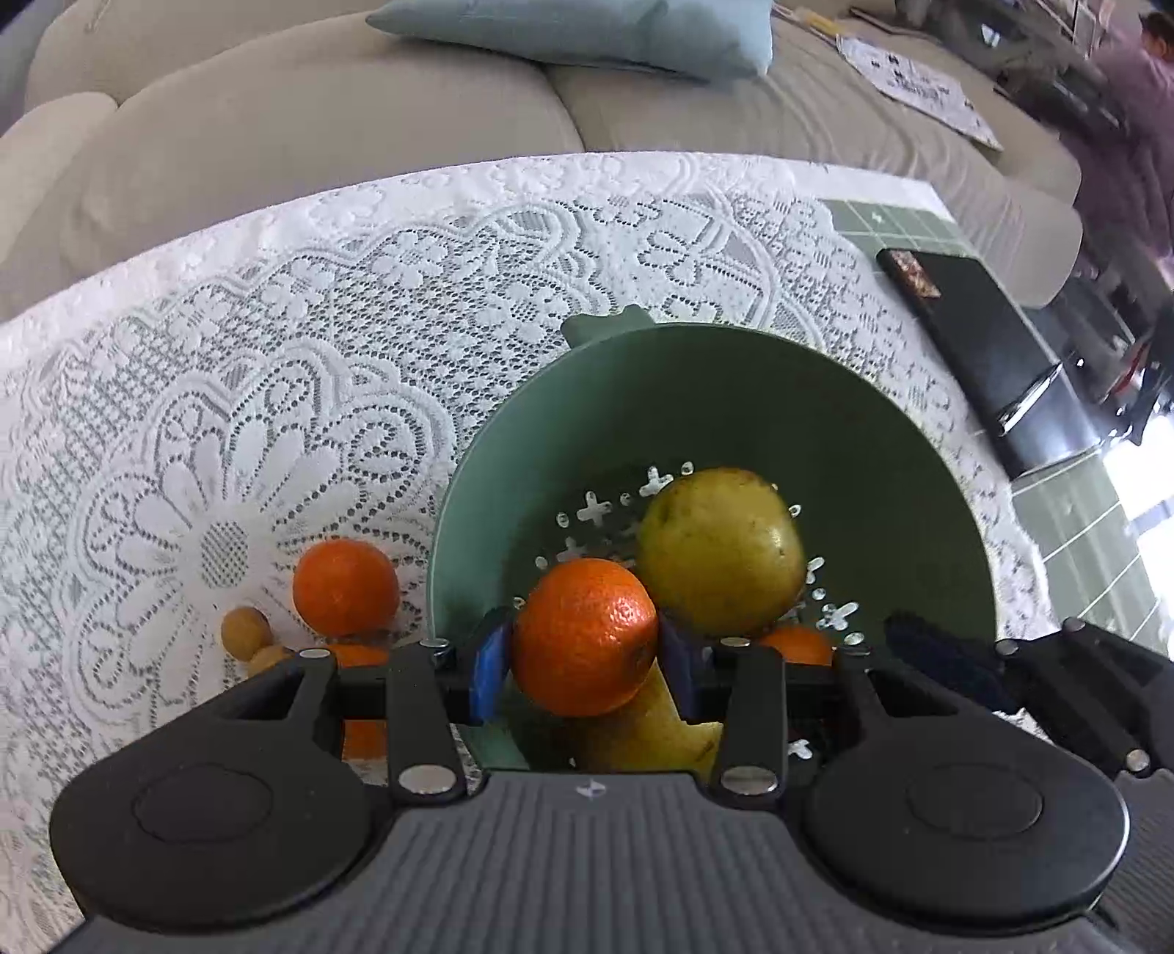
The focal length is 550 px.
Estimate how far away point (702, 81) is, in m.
0.476
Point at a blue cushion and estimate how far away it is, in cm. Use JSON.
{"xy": [698, 37], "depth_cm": 40.5}
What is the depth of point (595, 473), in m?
0.230
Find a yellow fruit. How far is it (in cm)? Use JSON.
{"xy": [719, 551], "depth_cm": 18.4}
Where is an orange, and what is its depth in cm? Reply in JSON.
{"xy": [585, 630], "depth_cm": 13.5}
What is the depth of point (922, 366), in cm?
32.1
